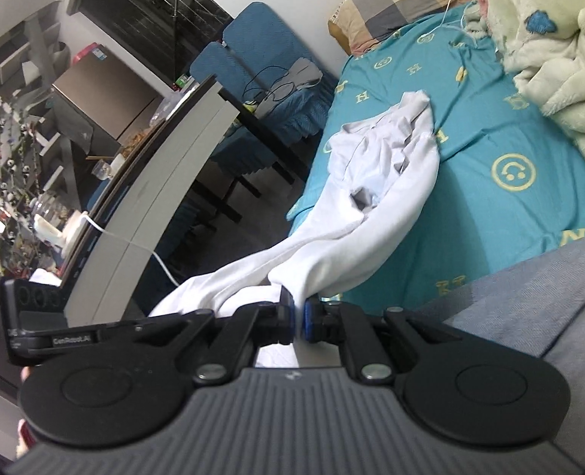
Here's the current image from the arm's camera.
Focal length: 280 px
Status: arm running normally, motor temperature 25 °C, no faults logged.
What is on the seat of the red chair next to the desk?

The chair by the desk is blue, not red, and it has a cable and a greyish item on it.

What is the distance between the camera and the cluttered table at x=168, y=170, in m? Reply in plain English.

The scene depth at the cluttered table at x=168, y=170 is 0.788 meters.

Measure how far pixel x=165, y=36 and pixel x=151, y=179 are from each other. (Unit: m) Reply in plain English.

Measured point to point, pixel x=165, y=36 and pixel x=151, y=179 are 1.552 meters apart.

How far are pixel x=342, y=427 and the cluttered table at x=168, y=170 from each other, in m? Reply in plain English.

Going straight from pixel x=342, y=427 to the cluttered table at x=168, y=170 covers 0.873 meters.

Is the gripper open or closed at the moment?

Closed, or nearly so

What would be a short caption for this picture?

Gripper holding white cloth beside a bed

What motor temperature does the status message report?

25 °C

Looking at this photo, what's the depth of pixel x=132, y=221, in m? Reply in plain English.

From the lens, pixel x=132, y=221 is about 0.673 meters away.

